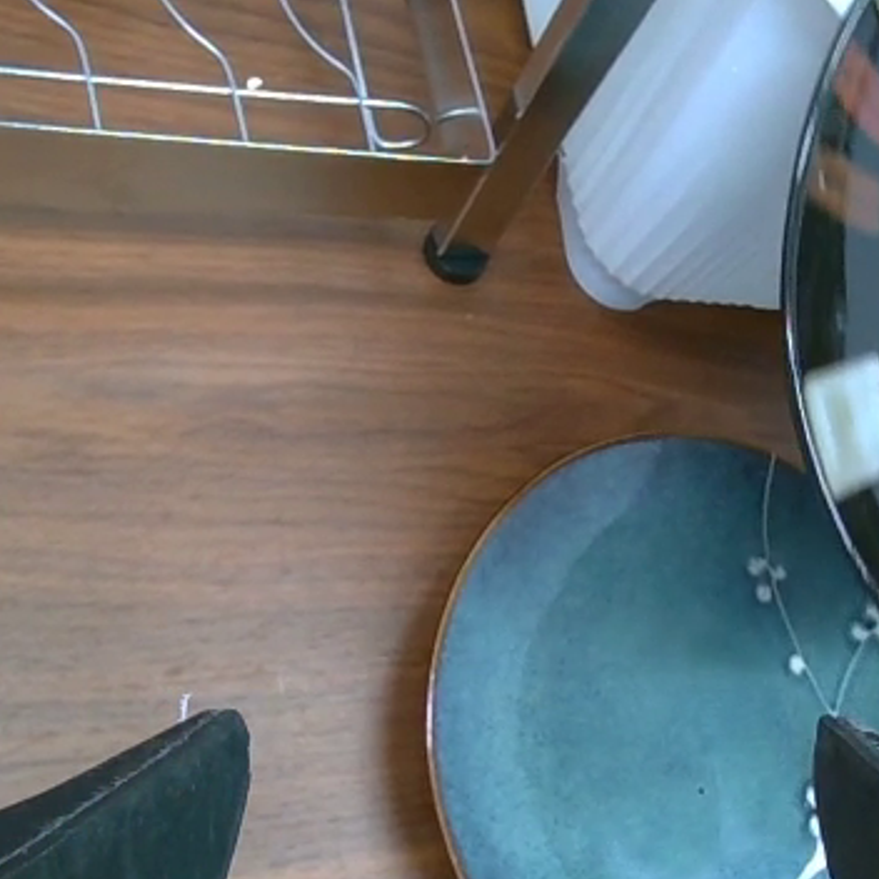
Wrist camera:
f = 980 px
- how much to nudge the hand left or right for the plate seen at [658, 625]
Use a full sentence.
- To be in line with the plate seen at [658, 625], the fingertips should slide 35 mm right.
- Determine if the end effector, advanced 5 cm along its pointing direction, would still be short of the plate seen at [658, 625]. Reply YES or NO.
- YES
